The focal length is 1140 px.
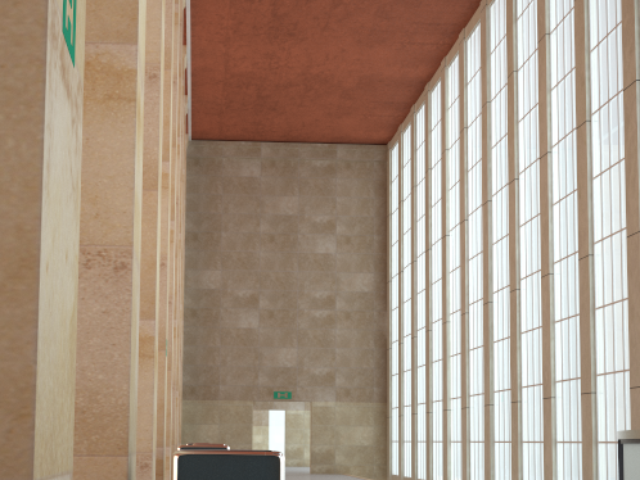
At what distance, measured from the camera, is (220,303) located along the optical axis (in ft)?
192

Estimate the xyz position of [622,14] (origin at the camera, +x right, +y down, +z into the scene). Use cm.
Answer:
(712, -529, 2779)

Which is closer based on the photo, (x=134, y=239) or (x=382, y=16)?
(x=134, y=239)

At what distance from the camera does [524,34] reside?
36.5 meters

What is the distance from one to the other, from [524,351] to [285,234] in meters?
26.1

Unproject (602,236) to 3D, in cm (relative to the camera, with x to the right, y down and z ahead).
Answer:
(700, -5, 2883)

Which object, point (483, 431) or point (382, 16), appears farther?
point (382, 16)

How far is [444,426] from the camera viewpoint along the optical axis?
148 feet

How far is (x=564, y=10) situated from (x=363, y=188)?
2854cm

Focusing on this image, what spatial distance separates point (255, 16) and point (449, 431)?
17.6 metres

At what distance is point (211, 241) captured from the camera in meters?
59.2

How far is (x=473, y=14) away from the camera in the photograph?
141 feet

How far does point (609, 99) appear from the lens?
28720mm

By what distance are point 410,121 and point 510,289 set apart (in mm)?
19824

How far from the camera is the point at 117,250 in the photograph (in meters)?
11.2

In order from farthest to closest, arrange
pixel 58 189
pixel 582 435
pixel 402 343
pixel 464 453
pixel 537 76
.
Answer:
pixel 402 343 → pixel 464 453 → pixel 537 76 → pixel 582 435 → pixel 58 189

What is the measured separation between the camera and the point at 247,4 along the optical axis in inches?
1643

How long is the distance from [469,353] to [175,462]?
3237 cm

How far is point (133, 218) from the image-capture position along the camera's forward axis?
1124cm

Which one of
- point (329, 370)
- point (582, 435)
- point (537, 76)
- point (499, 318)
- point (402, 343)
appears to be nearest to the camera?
point (582, 435)

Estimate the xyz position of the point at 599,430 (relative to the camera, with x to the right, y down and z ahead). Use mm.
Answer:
(6959, 4772, 28512)

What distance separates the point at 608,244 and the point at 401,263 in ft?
90.4

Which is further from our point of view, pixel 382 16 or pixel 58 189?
pixel 382 16
